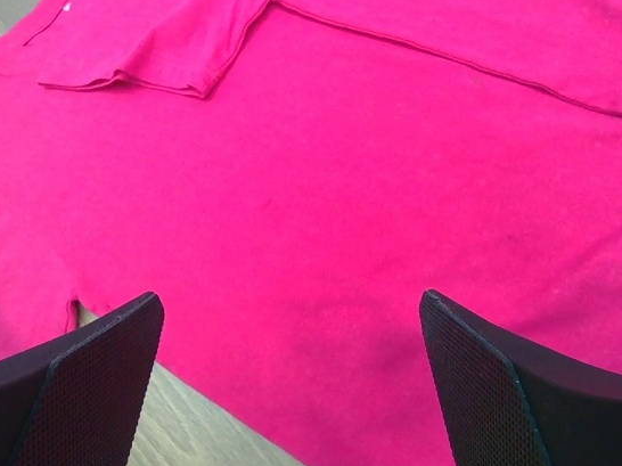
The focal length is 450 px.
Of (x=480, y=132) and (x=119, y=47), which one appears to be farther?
(x=119, y=47)

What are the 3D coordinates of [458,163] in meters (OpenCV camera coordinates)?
(0.093, -0.044, 0.283)

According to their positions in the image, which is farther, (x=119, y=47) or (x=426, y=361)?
(x=119, y=47)

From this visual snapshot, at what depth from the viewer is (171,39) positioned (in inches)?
14.20

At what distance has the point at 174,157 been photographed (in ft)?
1.102

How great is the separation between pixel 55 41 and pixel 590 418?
473mm

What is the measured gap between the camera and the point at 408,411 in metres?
0.253

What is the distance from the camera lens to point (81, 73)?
376 mm

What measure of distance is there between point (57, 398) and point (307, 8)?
328mm

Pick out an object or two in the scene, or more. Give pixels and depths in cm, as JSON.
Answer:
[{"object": "cloth", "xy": [337, 172], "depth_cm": 30.1}]

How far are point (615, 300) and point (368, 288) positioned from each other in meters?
0.135

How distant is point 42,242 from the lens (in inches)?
13.62

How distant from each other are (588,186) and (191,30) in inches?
12.04

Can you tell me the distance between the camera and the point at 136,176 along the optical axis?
13.39 inches

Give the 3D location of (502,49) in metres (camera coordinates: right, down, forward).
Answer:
(0.126, -0.120, 0.295)

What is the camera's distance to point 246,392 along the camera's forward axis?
0.278 metres

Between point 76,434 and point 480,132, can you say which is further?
point 480,132

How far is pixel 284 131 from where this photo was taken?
319 mm
